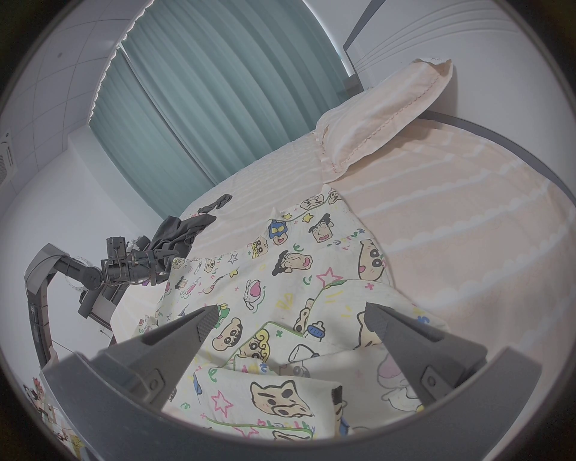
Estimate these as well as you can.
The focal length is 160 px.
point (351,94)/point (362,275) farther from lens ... Point (351,94).
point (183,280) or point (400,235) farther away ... Point (183,280).
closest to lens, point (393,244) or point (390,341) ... Point (390,341).
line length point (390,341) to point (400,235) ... 15.4 cm.
